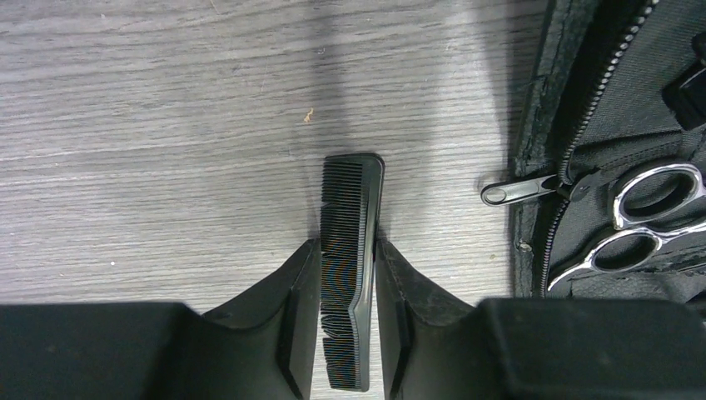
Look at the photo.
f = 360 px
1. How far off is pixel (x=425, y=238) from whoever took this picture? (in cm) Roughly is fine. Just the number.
15
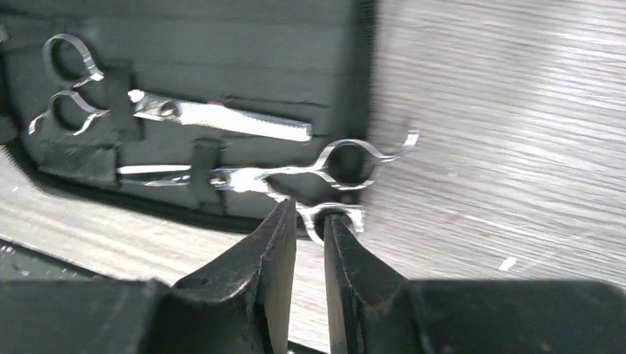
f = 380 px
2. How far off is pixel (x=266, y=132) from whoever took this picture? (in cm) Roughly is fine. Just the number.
19
